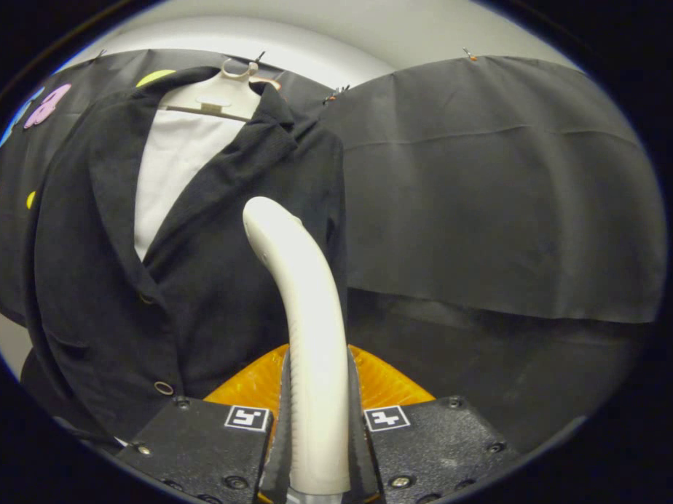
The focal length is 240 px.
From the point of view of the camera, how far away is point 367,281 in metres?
0.478

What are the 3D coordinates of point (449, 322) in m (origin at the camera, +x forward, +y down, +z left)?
(0.361, 0.141, -0.199)

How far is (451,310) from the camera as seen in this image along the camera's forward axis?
14.20 inches

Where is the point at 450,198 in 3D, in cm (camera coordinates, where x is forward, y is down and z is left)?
(37.7, -11.0, -20.6)

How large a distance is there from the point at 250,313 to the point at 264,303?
1.7 centimetres

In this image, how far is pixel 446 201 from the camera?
0.381 meters

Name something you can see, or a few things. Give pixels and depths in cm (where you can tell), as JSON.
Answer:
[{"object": "white ceiling", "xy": [360, 24]}, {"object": "round button", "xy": [164, 388], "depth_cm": 13.9}, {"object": "pale plastic hanger", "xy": [215, 101]}, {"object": "garment steamer", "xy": [305, 330]}, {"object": "plain white shirt", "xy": [171, 169], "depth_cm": 16.5}]

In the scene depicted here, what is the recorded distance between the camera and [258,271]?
207mm

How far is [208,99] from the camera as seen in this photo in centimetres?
18.4

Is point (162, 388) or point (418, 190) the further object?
point (418, 190)

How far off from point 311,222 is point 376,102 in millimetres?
536

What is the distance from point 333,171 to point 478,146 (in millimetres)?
306

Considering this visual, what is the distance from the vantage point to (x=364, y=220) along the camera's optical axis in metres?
0.497

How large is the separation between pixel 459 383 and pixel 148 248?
0.502m

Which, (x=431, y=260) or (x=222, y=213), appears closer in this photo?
(x=222, y=213)

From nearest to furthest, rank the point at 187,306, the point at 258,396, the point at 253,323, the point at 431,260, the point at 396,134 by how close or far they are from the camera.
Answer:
the point at 258,396, the point at 187,306, the point at 253,323, the point at 431,260, the point at 396,134

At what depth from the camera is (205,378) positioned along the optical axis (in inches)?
6.59

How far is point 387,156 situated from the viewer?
0.474 metres
